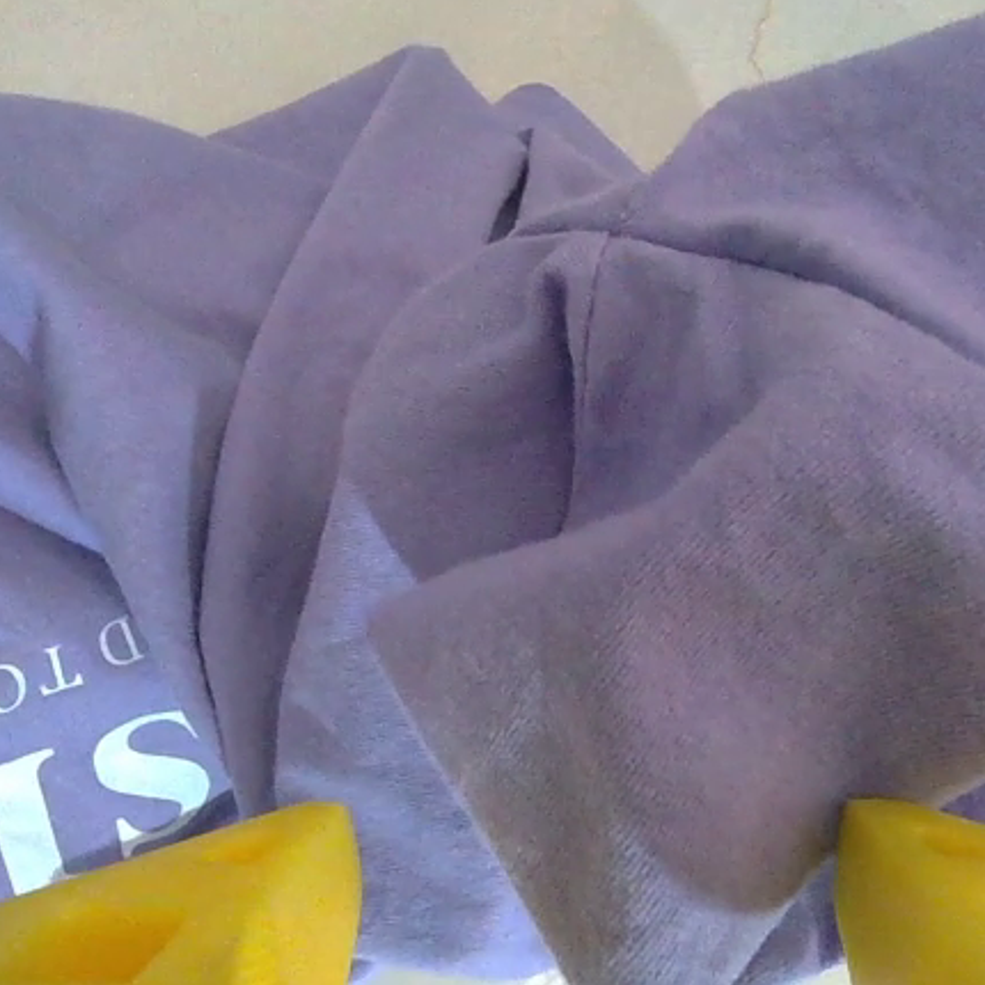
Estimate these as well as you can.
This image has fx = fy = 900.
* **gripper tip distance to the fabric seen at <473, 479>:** 6.3cm
